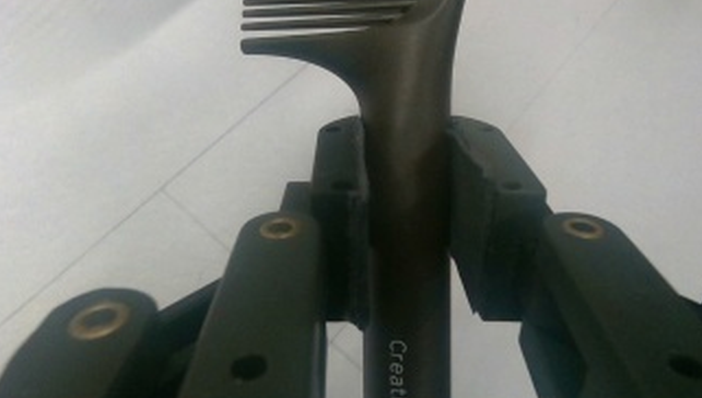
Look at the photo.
Estimate the camera's range to the black comb at (410, 138).
Answer: approx. 0.094m
How far off is the surface at (567, 53) from whoever took this picture?
Answer: approx. 0.238m
Depth reading at the surface at (615, 256)?
Answer: approx. 0.069m
Which of the surface at (692, 392) or the surface at (661, 9) is the shorter distance from the camera?
Answer: the surface at (692, 392)
